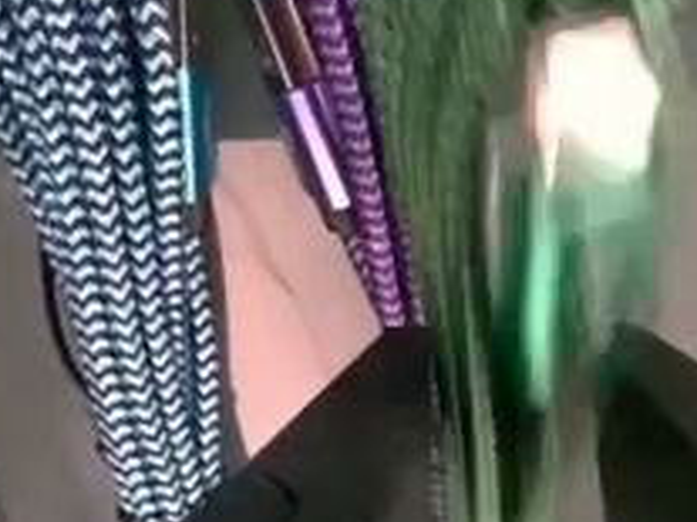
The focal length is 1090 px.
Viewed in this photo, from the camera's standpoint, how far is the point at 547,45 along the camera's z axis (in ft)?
0.31

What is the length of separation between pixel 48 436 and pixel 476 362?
0.09 metres

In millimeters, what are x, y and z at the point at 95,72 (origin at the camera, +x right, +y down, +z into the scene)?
(-27, -21, 120)

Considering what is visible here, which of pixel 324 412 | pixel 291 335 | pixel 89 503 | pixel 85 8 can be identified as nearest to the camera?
pixel 324 412

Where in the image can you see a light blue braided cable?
(89, 176)

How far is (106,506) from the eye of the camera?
0.17 m

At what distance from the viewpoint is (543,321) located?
9.8 cm

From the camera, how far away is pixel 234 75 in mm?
129

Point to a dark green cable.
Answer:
[503,106]

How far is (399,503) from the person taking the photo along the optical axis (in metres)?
0.08

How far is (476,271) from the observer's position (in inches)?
3.94

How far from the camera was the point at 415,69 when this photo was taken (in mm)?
105

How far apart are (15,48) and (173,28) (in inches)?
0.69

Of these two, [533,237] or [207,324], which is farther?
[207,324]

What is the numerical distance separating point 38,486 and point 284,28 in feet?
0.28

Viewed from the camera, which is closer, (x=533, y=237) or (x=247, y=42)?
(x=533, y=237)

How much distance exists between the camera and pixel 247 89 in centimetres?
12.9

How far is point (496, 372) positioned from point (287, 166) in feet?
0.15

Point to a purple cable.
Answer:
(321, 72)

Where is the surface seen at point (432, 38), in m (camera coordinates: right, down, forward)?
(0.008, -0.021, 0.103)
